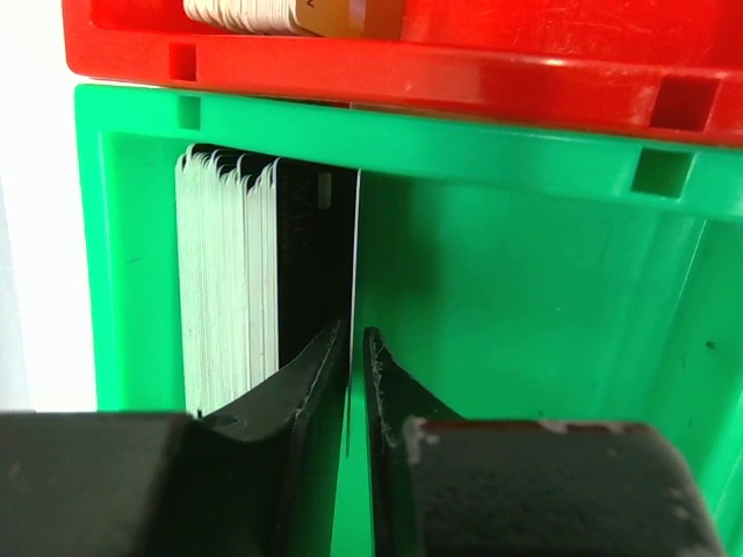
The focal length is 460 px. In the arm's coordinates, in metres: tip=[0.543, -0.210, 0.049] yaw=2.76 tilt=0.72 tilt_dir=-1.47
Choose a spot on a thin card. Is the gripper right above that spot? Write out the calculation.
Thin card: pixel (356, 232)
Going straight down, the gripper lands at: (385, 309)
Error right in the image ≈ -0.011 m
Error up in the image ≈ 0.029 m
Image right, in the arm's axes = (cos(yaw), sin(yaw)) = (cos(2.76), sin(2.76)) = (-0.928, 0.372)
Image up, in the arm's axes = (-sin(yaw), cos(yaw)) = (-0.372, -0.928)
Move = error right × image right + error up × image up = -0.011 × (-0.928, 0.372) + 0.029 × (-0.372, -0.928) = (-0.001, -0.031) m
Goal = tip + move = (0.543, -0.210) + (-0.001, -0.031) = (0.542, -0.241) m
Distance to move = √((-0.001)² + (-0.031)²) = 0.031 m
Lined up (within 0.02 m)? 0.031 ≥ 0.02, so no
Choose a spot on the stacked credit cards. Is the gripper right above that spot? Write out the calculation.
Stacked credit cards: pixel (233, 280)
Going straight down, the gripper lands at: (385, 309)
Error right in the image ≈ -0.025 m
Error up in the image ≈ 0.022 m
Image right, in the arm's axes = (cos(yaw), sin(yaw)) = (cos(2.76), sin(2.76)) = (-0.928, 0.372)
Image up, in the arm's axes = (-sin(yaw), cos(yaw)) = (-0.372, -0.928)
Move = error right × image right + error up × image up = -0.025 × (-0.928, 0.372) + 0.022 × (-0.372, -0.928) = (0.015, -0.030) m
Goal = tip + move = (0.543, -0.210) + (0.015, -0.030) = (0.558, -0.240) m
Distance to move = √(0.015² + (-0.030)²) = 0.034 m
Lined up (within 0.02 m)? 0.034 ≥ 0.02, so no
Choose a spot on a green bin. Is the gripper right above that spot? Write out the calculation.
Green bin: pixel (523, 302)
Going straight down, the gripper lands at: (385, 309)
Error right in the image ≈ 0.050 m
Error up in the image ≈ 0.008 m
Image right, in the arm's axes = (cos(yaw), sin(yaw)) = (cos(2.76), sin(2.76)) = (-0.928, 0.372)
Image up, in the arm's axes = (-sin(yaw), cos(yaw)) = (-0.372, -0.928)
Move = error right × image right + error up × image up = 0.050 × (-0.928, 0.372) + 0.008 × (-0.372, -0.928) = (-0.049, 0.011) m
Goal = tip + move = (0.543, -0.210) + (-0.049, 0.011) = (0.494, -0.199) m
Distance to move = √((-0.049)² + 0.011²) = 0.050 m
Lined up (within 0.02 m)? 0.050 ≥ 0.02, so no
